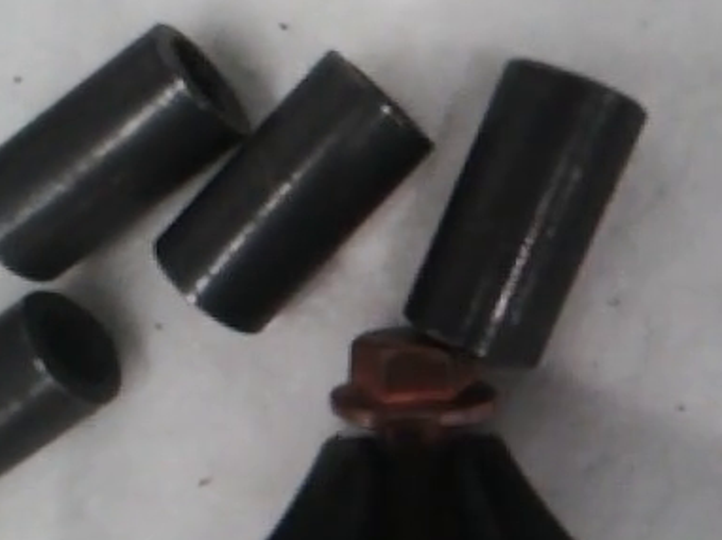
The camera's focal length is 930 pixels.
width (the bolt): 1.2 cm
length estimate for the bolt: 1.6 cm
